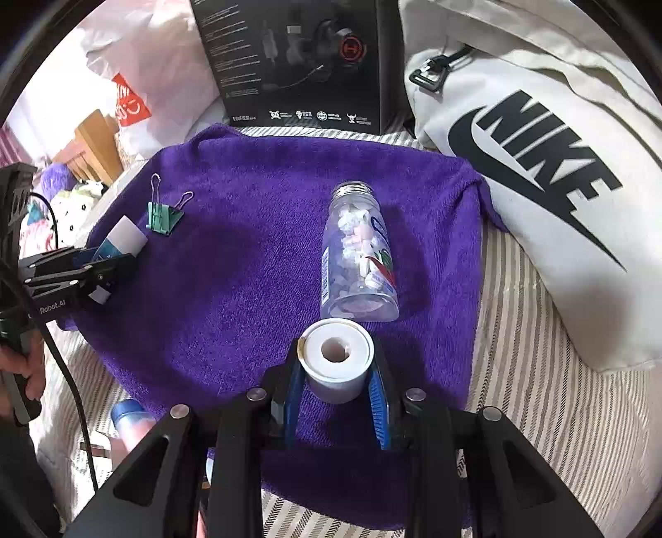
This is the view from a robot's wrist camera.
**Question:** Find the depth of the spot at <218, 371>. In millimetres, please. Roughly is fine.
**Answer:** Approximately 129 mm.

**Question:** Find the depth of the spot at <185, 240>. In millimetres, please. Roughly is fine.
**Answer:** Approximately 182 mm.

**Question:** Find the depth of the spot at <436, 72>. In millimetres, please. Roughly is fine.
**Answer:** Approximately 139 mm.

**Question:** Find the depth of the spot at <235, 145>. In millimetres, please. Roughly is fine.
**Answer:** Approximately 195 mm.

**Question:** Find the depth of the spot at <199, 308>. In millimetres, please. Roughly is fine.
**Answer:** Approximately 150 mm.

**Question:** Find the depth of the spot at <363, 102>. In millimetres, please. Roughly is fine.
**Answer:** Approximately 207 mm.

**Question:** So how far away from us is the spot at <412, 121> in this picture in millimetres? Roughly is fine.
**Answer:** Approximately 237 mm.

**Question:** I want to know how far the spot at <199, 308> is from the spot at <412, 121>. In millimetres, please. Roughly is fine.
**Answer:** Approximately 279 mm.

